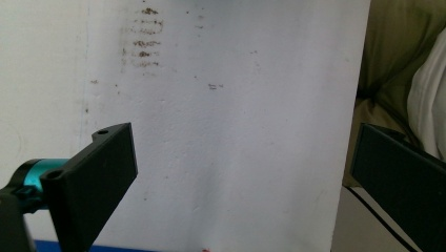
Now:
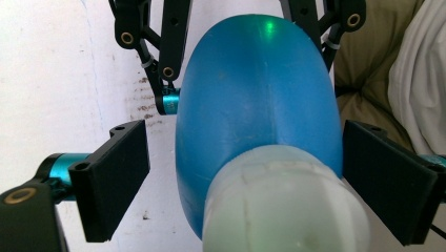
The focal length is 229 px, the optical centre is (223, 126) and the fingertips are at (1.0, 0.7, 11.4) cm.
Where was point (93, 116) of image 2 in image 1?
[78, 40]
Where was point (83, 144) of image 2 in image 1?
[59, 71]
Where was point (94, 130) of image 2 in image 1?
[75, 57]
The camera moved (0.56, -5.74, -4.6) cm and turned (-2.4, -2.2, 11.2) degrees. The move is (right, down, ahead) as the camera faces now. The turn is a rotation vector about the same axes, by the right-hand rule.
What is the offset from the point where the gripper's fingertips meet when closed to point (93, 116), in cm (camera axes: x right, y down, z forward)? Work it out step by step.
Same point in image 1: (78, 40)
Lens distortion: small
Without the rotation = (78, 40) rotated by (2.4, 2.2, -11.2) degrees = (74, 60)
Disparity in y = 60 - 116 = -56 px
Pixels from centre = 60 - 126 = -66 px
Depth = (focal length · move down - pixels from centre · move ahead) / disparity = (229 · (-5.74) - (-66) · (-4.6)) / (-56) = (-1314.46 - 303.6) / (-56) = -1618.06 / (-56) = 28.9 cm
Right of the camera ≈ -16.6 cm
Down from the camera ≈ -1.3 cm
Offset = (right, down, depth) - fingertips = (-16.6, -1.3, 28.9) - (1.0, 0.7, 11.4) = (-17.6, -2.0, 17.5) cm
Would the fingertips close on that exact spot? no
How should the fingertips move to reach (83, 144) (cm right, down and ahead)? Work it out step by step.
Same point in image 1: (59, 71)
Lens distortion: small
Without the rotation = (59, 71) rotated by (2.4, 2.2, -11.2) degrees = (62, 94)
Disparity in y = 94 - 144 = -50 px
Pixels from centre = 94 - 126 = -32 px
Depth = (focal length · move down - pixels from centre · move ahead) / disparity = (229 · (-5.74) - (-32) · (-4.6)) / (-50) = (-1314.46 - 147.2) / (-50) = -1461.66 / (-50) = 29.2 cm
Right of the camera ≈ -18.0 cm
Down from the camera ≈ 2.4 cm
Offset = (right, down, depth) - fingertips = (-18.0, 2.4, 29.2) - (1.0, 0.7, 11.4) = (-19.0, 1.7, 17.8) cm
Would the fingertips close on that exact spot? no
